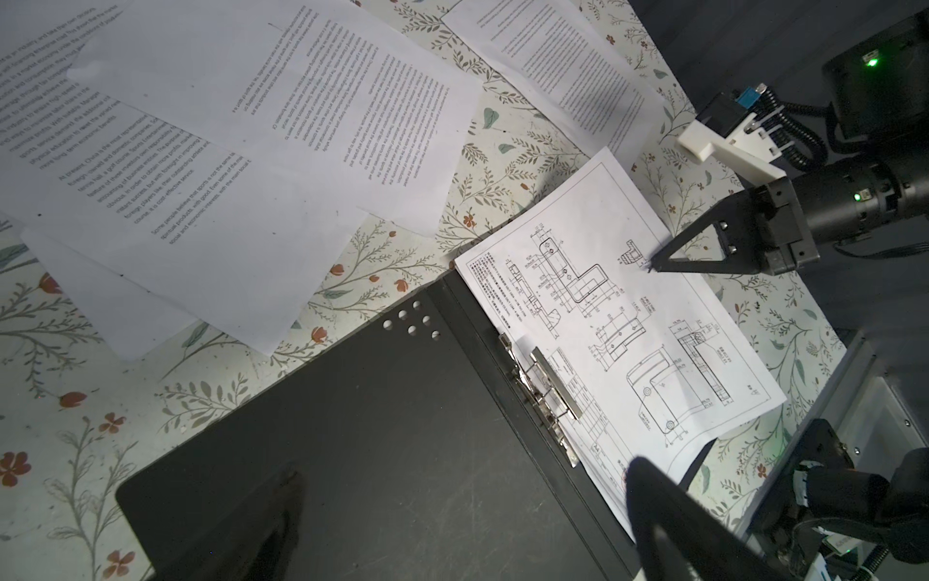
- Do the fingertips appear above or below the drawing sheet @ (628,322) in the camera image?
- below
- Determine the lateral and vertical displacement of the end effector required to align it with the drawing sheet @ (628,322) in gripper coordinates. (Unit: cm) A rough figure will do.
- 17 cm right, then 9 cm down
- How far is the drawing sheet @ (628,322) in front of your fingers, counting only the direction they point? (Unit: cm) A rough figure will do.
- 23 cm
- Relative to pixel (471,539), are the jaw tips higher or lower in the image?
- higher
